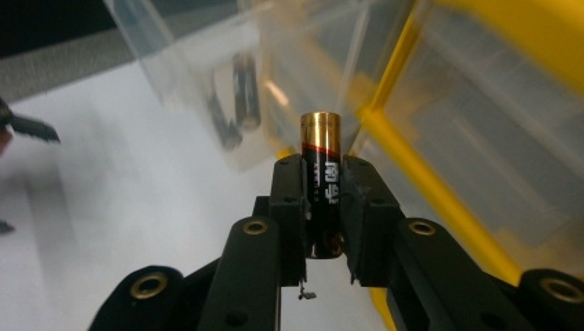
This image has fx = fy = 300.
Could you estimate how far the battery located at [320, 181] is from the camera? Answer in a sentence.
The camera is 3.8 inches from the battery located at [320, 181].

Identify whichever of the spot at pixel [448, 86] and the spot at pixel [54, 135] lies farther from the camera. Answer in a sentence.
I think the spot at pixel [54, 135].

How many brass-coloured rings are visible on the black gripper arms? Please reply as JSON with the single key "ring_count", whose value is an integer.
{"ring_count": 4}

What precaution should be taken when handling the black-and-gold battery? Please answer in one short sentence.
Its two ends should not be bridged by metal, as this could cause a short circuit.

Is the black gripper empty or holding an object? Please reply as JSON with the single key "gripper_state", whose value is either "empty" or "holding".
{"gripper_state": "holding"}

